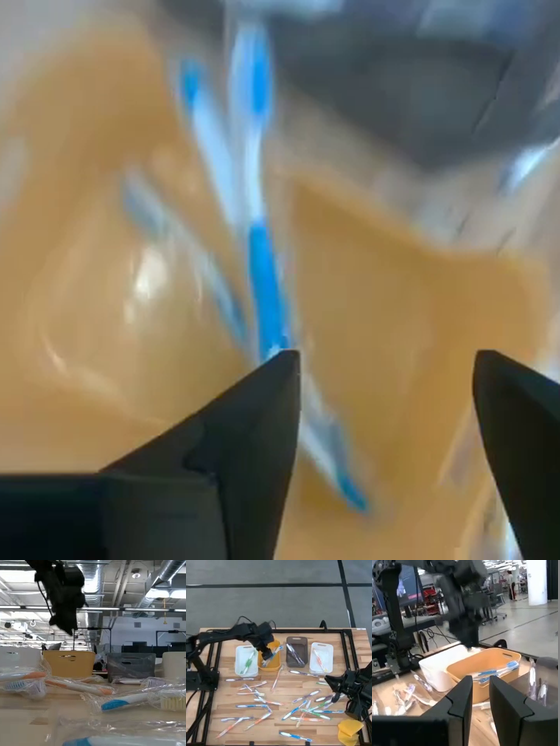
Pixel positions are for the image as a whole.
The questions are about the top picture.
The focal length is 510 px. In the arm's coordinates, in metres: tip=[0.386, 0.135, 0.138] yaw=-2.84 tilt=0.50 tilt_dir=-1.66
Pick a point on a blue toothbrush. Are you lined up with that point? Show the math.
Blue toothbrush: at (257, 248)
Going straight down, the gripper lands at: (315, 354)
Error right in the picture ≈ -0.029 m
Error up in the picture ≈ 0.042 m
Picture right, in the arm's axes = (cos(yaw), sin(yaw)) = (cos(-2.84), sin(-2.84)) = (-0.955, -0.297)
Picture up, in the arm's axes = (-sin(yaw), cos(yaw)) = (0.297, -0.955)
Move = error right × picture right + error up × picture up = -0.029 × (-0.955, -0.297) + 0.042 × (0.297, -0.955) = (0.040, -0.031) m
Target = tip + move = (0.386, 0.135) + (0.040, -0.031) = (0.426, 0.104) m
Length of the move = √(0.040² + (-0.031)²) = 0.051 m
Lined up (within 0.02 m)? 0.051 ≥ 0.02, so no
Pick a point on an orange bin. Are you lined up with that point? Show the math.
Orange bin: at (83, 311)
Going straight down, the gripper lands at: (315, 354)
Error right in the picture ≈ -0.103 m
Error up in the picture ≈ 0.019 m
Picture right, in the arm's axes = (cos(yaw), sin(yaw)) = (cos(-2.84), sin(-2.84)) = (-0.955, -0.297)
Picture up, in the arm's axes = (-sin(yaw), cos(yaw)) = (0.297, -0.955)
Move = error right × picture right + error up × picture up = -0.103 × (-0.955, -0.297) + 0.019 × (0.297, -0.955) = (0.104, 0.012) m
Target = tip + move = (0.386, 0.135) + (0.104, 0.012) = (0.490, 0.147) m
Length of the move = √(0.104² + 0.012²) = 0.105 m
Lined up (within 0.02 m)? 0.105 ≥ 0.02, so no
